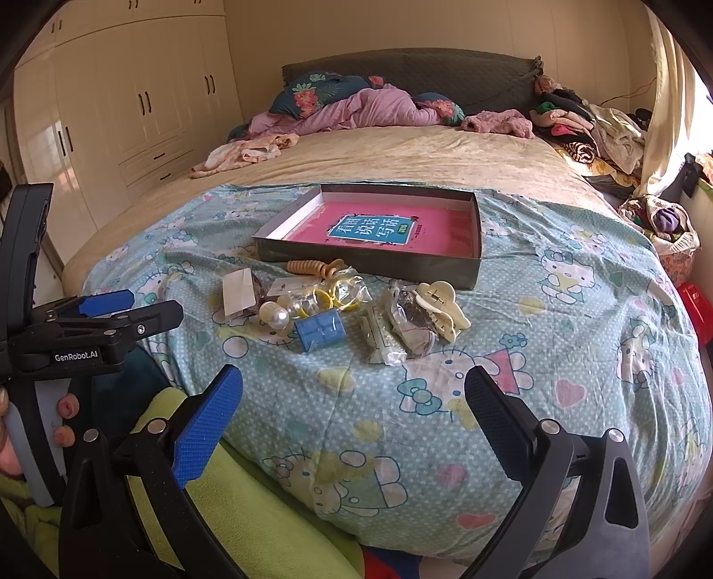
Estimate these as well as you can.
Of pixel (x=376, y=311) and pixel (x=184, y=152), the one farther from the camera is pixel (x=184, y=152).
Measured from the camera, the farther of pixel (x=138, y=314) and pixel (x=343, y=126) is pixel (x=343, y=126).
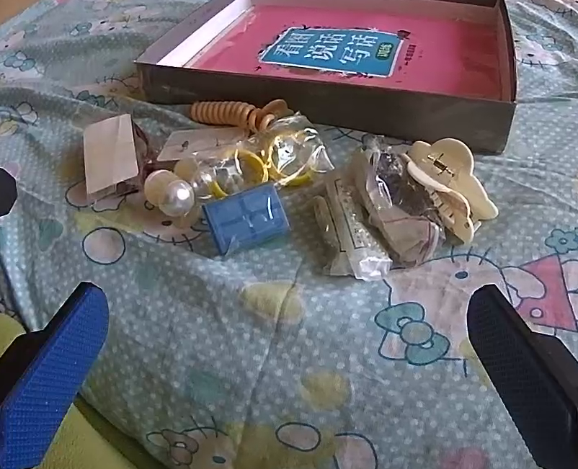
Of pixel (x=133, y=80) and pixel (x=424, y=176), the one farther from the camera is pixel (x=133, y=80).
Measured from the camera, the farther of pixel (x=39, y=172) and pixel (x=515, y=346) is pixel (x=39, y=172).
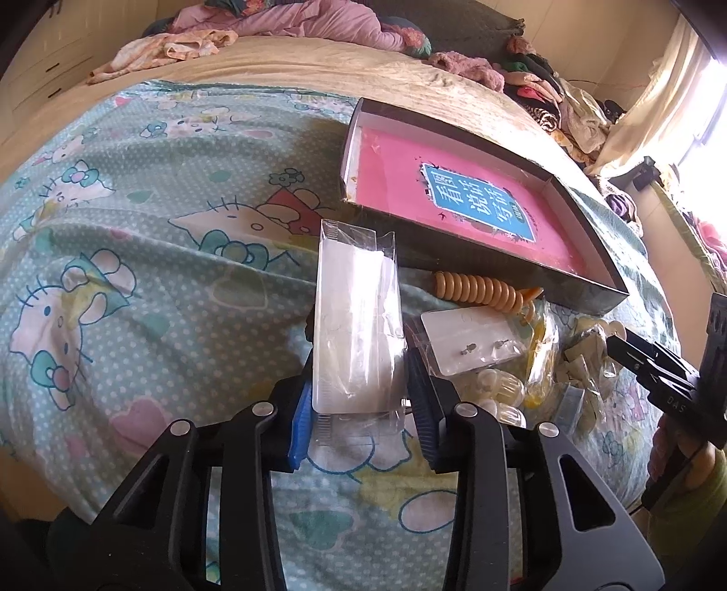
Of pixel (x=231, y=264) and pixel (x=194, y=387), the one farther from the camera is pixel (x=231, y=264).
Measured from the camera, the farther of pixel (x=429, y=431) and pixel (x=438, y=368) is pixel (x=438, y=368).
